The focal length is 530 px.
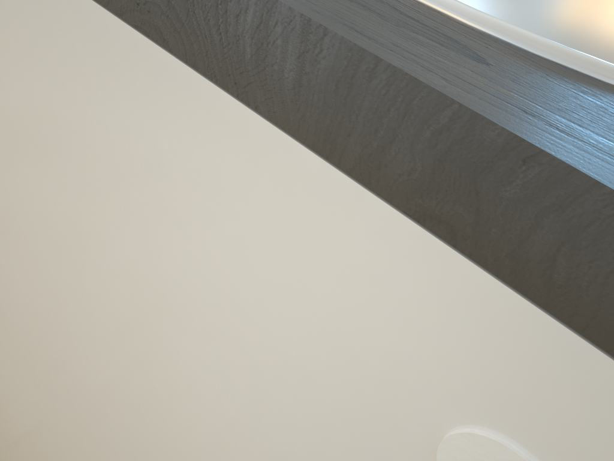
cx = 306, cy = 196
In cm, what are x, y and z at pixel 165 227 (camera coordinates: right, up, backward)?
(-7, -1, -26)

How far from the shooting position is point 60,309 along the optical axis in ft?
1.27

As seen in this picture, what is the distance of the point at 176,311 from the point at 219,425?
0.07 m

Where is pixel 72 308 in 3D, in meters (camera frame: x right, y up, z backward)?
(-0.16, -0.08, -0.37)

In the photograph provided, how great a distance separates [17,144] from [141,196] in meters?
0.12

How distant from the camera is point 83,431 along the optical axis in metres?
0.46

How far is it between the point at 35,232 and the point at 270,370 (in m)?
0.21

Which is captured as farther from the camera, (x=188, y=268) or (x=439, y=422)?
(x=188, y=268)

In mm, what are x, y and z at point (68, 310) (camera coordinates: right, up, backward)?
(-169, -80, -375)

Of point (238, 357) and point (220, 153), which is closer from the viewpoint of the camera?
point (220, 153)

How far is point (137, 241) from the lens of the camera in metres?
0.28

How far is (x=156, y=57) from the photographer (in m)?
0.21

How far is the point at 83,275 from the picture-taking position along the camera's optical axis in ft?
1.11

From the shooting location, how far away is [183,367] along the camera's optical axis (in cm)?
30

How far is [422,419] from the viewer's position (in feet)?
0.64

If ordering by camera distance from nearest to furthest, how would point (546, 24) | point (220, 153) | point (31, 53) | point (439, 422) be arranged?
point (439, 422), point (220, 153), point (31, 53), point (546, 24)

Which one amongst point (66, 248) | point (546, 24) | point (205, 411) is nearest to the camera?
point (205, 411)

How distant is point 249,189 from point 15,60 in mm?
177

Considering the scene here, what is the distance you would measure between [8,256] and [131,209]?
21cm

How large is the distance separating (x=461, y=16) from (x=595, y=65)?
0.17ft

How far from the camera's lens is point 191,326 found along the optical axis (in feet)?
0.90

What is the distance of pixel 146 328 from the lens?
309mm

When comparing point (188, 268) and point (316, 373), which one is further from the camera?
point (188, 268)
